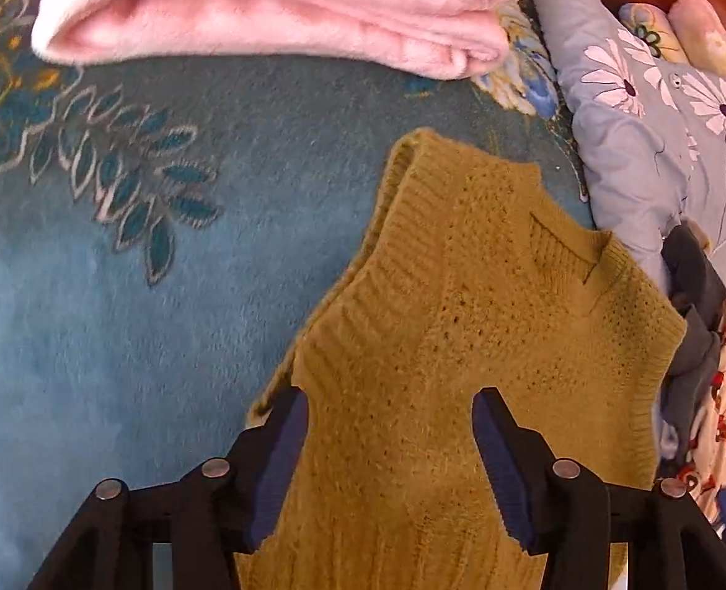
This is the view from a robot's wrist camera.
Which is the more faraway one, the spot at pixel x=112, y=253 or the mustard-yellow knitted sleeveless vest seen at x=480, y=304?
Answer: The mustard-yellow knitted sleeveless vest seen at x=480, y=304.
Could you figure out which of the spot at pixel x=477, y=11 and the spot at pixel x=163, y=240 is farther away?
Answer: The spot at pixel x=477, y=11.
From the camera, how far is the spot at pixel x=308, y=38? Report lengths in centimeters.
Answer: About 16.6 centimeters.
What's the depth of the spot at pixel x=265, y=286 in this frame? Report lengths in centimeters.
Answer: About 16.9 centimeters.
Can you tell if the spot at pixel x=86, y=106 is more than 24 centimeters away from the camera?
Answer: No.
